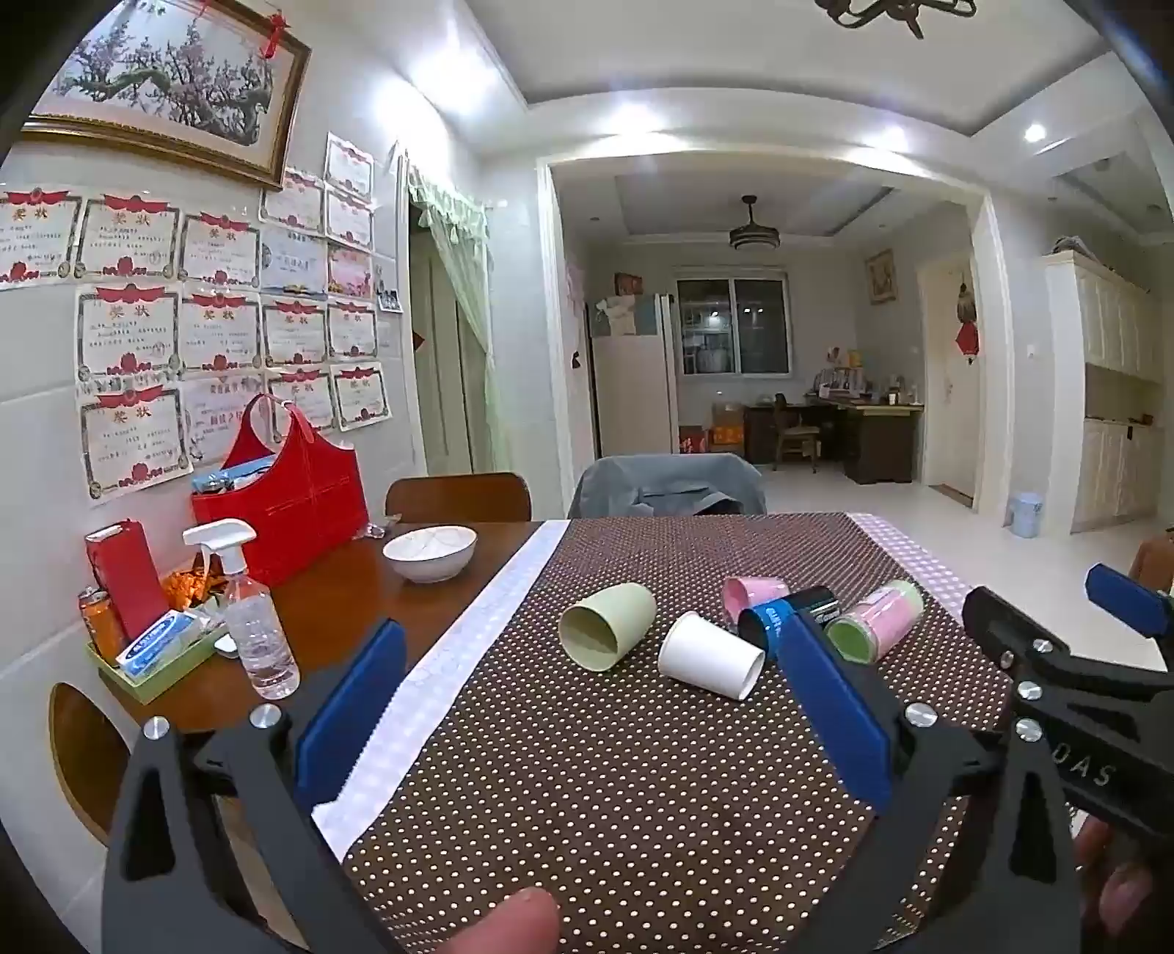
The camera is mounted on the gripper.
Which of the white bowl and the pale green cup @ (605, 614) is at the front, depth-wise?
pale green cup

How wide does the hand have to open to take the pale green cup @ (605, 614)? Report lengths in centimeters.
7

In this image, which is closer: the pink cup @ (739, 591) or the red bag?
pink cup

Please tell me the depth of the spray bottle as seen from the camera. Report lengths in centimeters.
39

